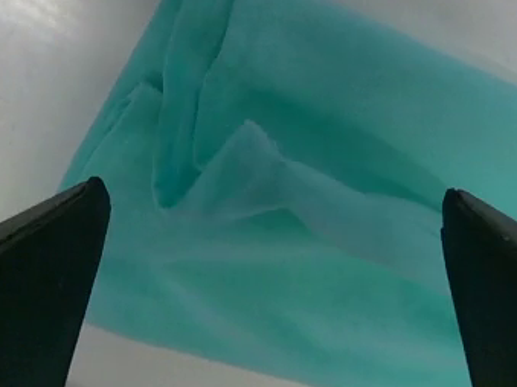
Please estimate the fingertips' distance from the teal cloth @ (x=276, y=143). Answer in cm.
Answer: 9.0cm
